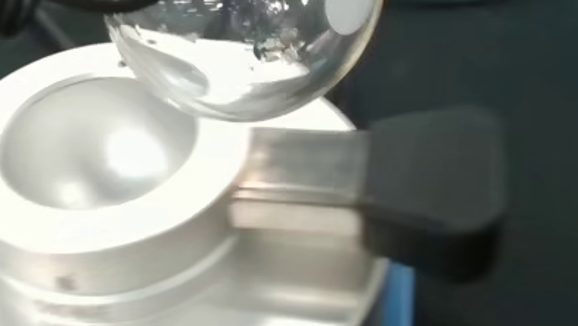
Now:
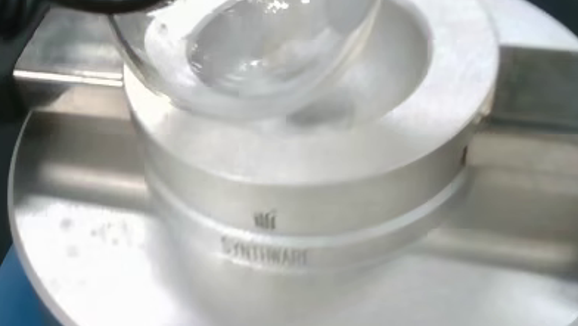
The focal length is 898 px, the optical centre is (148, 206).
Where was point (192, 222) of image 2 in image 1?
[10, 287]
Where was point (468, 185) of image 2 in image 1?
[240, 244]
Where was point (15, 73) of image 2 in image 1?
out of view
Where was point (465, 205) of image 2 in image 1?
[240, 262]
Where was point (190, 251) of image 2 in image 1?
[14, 313]
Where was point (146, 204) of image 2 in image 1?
out of view
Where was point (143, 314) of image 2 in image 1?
out of view
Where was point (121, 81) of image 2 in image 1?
out of view
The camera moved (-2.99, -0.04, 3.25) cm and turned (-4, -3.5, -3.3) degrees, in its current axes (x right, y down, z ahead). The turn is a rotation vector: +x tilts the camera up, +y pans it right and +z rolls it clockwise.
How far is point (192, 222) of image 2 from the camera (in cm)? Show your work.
In image 1: (10, 287)
Lens distortion: small
With the camera's turn undone = (10, 287) rotated by (4, 3.5, 3.3) degrees = (63, 217)
Shift in x = 63 - 192 = -129 px
Pixels from centre = 63 - 148 = -85 px
Depth = (focal length * move right - pixels from centre * move ahead) / shift = (898 * (-2.99) - (-85) * 3.25) / (-129) = (-2685.02 - (-276.25)) / (-129) = -2408.77 / (-129) = 18.7 cm
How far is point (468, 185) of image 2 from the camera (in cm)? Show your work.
In image 1: (240, 244)
Lens distortion: small
With the camera's turn undone = (240, 244) rotated by (4, 3.5, 3.3) degrees = (295, 188)
Shift in x = 295 - 468 = -173 px
Pixels from centre = 295 - 148 = 147 px
Depth = (focal length * move right - pixels from centre * move ahead) / shift = (898 * (-2.99) - 147 * 3.25) / (-173) = (-2685.02 - 477.75) / (-173) = -3162.77 / (-173) = 18.3 cm
